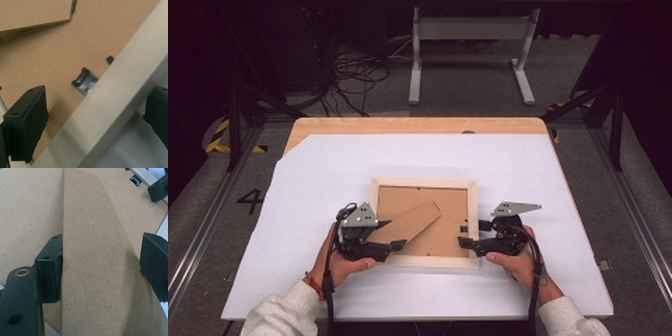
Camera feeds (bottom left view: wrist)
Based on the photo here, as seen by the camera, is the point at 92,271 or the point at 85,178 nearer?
the point at 92,271

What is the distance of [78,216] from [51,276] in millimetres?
56

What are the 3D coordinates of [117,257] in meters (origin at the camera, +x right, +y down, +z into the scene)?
(0.022, 0.004, 0.098)

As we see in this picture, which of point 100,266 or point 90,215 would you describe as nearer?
point 100,266

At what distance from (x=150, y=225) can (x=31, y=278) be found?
0.516 ft

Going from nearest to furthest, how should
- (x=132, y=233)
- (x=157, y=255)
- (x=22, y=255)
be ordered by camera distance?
1. (x=157, y=255)
2. (x=22, y=255)
3. (x=132, y=233)

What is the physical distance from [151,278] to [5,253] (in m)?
0.097

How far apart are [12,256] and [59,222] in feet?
0.156

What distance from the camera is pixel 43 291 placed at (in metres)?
0.080

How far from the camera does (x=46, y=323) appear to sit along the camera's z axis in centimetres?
10.8

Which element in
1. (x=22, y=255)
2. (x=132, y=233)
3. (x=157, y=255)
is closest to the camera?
(x=157, y=255)

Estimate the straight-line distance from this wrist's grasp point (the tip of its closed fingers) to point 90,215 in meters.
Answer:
0.030

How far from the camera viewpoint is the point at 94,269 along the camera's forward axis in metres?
0.090

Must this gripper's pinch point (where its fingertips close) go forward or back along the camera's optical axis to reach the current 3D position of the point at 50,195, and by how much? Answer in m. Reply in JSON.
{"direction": "forward", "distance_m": 0.041}

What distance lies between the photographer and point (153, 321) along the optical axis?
0.266 feet

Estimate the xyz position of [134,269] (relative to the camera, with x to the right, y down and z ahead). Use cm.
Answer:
(3.3, 1.1, 9.5)

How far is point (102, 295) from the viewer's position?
81mm

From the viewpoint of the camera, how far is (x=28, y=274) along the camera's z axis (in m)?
0.072

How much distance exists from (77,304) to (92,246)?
0.128 feet

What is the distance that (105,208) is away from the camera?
0.445ft

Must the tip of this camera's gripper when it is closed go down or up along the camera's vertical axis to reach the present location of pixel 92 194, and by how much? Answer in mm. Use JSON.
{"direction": "up", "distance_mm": 52}

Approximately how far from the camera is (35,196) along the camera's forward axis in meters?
0.142

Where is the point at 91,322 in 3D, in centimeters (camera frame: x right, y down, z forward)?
(0.4, 3.4, 7.3)

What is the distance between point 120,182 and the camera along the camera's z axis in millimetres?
199

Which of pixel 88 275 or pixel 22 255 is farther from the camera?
pixel 22 255

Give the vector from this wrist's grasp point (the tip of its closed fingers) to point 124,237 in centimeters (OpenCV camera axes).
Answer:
(1.7, -0.7, 0.4)

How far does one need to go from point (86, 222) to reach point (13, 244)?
0.055 m
